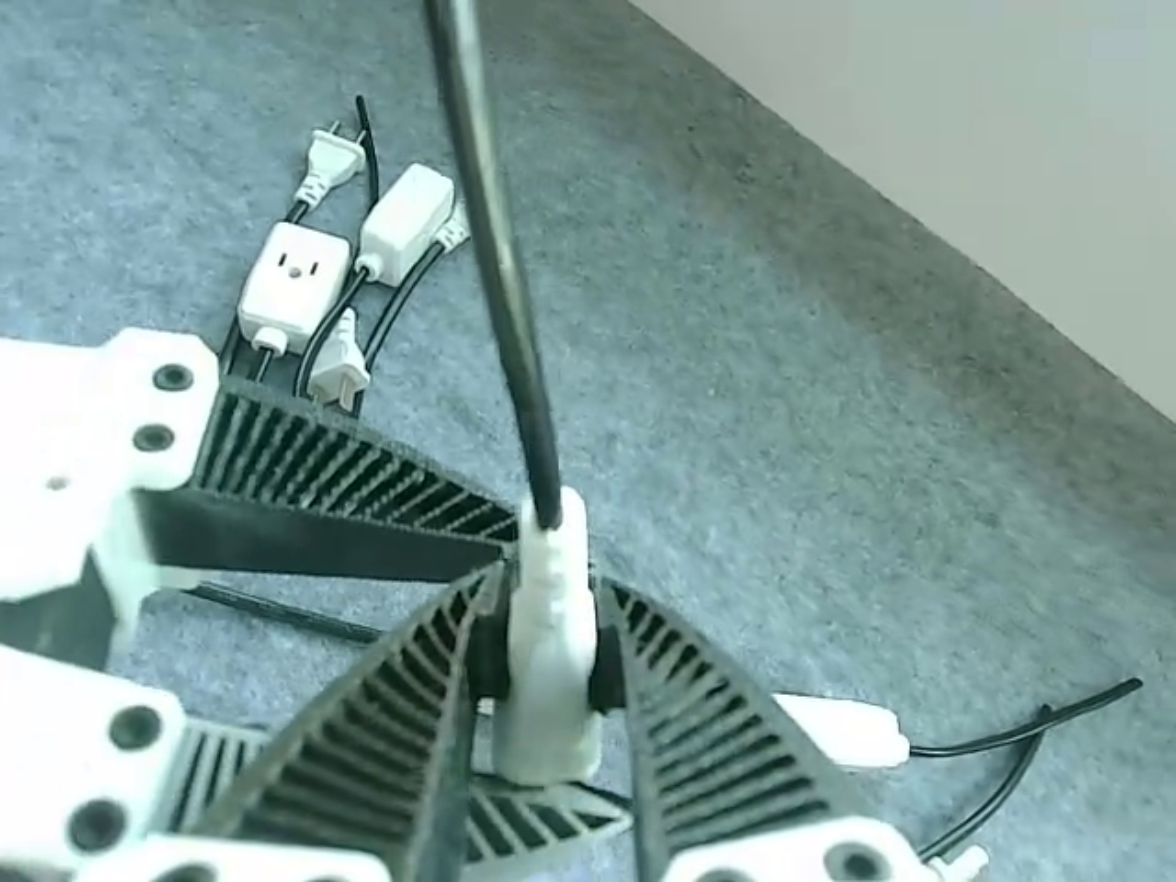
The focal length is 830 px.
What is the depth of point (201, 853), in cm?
7.0
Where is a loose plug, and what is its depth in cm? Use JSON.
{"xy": [333, 160], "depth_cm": 36.5}
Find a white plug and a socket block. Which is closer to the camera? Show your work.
White plug: at (546, 664), depth ~ 11.2 cm
Socket block: at (291, 280), depth ~ 31.6 cm
Compare the depths: 11.2 < 31.6
Closer: white plug
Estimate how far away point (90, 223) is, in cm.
32.8
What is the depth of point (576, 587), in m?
0.11
